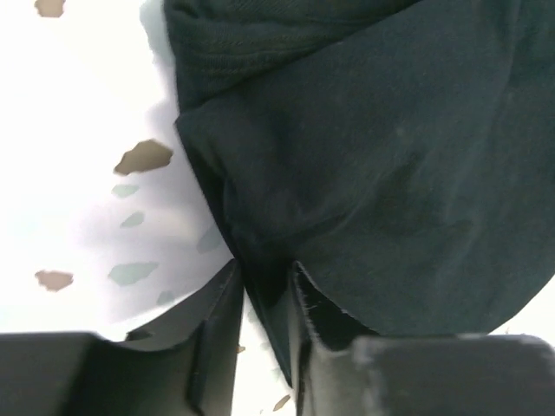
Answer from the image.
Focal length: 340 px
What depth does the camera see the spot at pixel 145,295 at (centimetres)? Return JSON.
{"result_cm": 13.4}

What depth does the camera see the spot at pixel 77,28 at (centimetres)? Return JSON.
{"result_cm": 9.2}

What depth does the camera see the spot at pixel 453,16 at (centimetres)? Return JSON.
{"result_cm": 12.8}

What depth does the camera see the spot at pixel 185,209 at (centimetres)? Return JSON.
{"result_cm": 12.9}

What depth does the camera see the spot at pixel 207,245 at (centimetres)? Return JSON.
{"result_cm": 14.0}

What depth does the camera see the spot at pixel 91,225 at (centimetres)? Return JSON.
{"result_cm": 11.4}

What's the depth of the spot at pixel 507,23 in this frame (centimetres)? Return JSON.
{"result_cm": 14.0}

